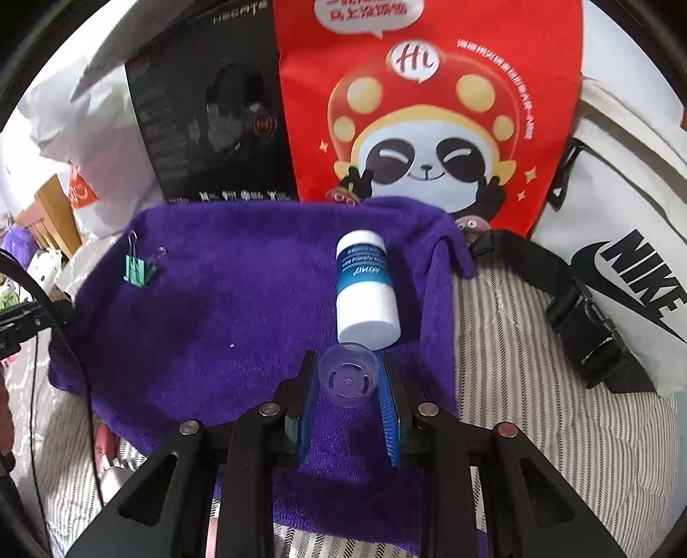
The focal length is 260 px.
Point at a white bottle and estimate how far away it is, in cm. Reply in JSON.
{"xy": [368, 322], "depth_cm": 13.7}
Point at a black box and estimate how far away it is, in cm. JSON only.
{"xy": [204, 86], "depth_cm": 16.4}
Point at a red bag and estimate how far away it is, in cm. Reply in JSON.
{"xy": [451, 99], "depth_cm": 13.8}
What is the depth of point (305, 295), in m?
0.19
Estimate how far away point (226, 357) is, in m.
0.16
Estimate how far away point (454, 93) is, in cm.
13.4
